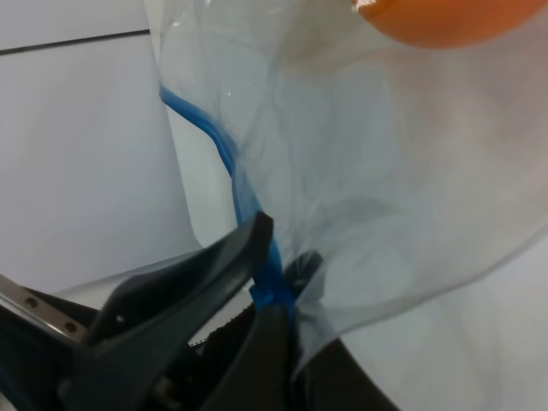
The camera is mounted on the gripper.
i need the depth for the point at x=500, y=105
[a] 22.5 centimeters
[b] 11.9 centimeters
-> a
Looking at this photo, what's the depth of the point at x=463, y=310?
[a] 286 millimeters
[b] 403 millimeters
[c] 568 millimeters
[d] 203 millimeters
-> a
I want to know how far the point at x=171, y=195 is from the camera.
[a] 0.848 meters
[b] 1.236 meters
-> a
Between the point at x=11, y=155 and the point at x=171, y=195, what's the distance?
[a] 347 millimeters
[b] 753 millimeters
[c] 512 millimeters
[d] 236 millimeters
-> d
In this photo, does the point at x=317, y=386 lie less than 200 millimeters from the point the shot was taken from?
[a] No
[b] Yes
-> b
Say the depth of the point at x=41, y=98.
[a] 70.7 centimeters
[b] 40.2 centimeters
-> a
